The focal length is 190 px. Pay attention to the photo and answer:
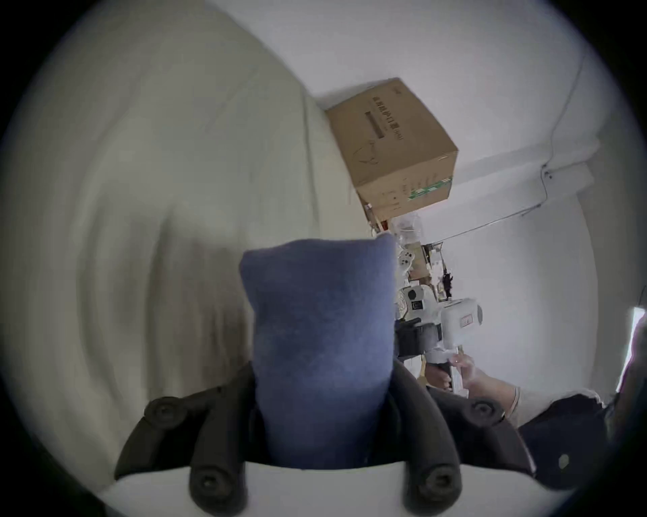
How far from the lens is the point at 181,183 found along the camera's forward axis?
12.2 cm

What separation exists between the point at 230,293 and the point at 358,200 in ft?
2.32

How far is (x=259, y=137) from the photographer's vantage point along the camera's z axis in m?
0.24

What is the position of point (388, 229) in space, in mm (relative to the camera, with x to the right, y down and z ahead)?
(432, -202, 1229)

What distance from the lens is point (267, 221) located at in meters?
0.21

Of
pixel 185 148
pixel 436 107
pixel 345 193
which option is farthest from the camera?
pixel 436 107

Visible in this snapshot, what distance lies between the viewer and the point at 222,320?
0.13 m

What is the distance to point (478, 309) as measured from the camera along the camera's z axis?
24.0 centimetres

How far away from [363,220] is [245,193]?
56.0cm

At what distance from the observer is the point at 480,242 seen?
2.45m

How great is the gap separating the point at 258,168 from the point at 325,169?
0.996ft

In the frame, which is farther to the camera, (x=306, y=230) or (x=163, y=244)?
(x=306, y=230)

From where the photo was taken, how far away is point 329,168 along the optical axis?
52.1 cm

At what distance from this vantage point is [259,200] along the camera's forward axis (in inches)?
8.24

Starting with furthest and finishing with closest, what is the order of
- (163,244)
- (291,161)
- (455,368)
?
1. (291,161)
2. (455,368)
3. (163,244)

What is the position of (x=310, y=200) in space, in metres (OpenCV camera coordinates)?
(-0.023, -0.106, 0.335)

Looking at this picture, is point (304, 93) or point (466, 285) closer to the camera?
point (304, 93)

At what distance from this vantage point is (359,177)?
2.571ft

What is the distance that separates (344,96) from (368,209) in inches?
27.30

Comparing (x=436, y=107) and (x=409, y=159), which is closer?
(x=409, y=159)

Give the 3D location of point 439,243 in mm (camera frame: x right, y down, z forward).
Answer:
(1912, -270, 2798)

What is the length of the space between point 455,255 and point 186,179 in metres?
3.38

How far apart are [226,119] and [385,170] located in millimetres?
699
